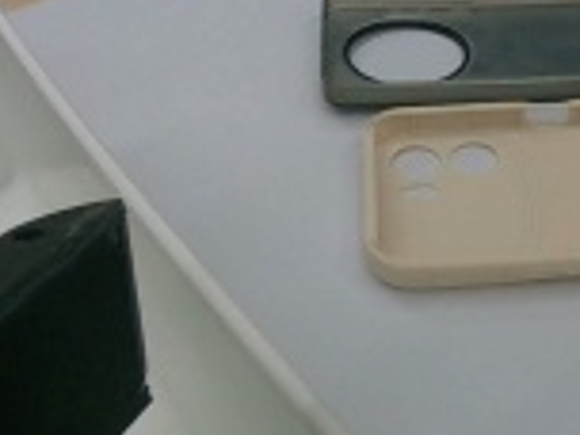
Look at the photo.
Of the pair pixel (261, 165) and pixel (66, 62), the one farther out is pixel (66, 62).
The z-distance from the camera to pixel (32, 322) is 79 millimeters.
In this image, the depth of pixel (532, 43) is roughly 346 millimeters.
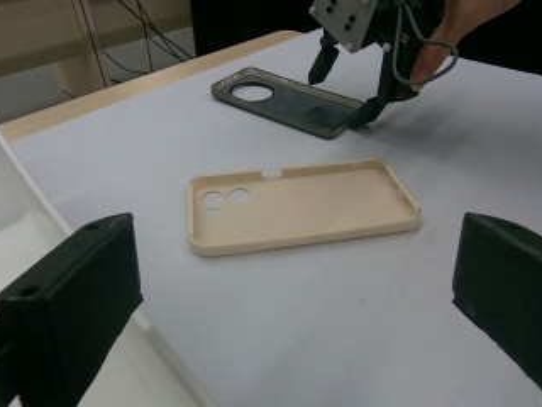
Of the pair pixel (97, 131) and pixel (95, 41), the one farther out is pixel (95, 41).
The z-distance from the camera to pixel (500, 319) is 81 millimeters.
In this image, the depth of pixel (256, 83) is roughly 463 millimeters.
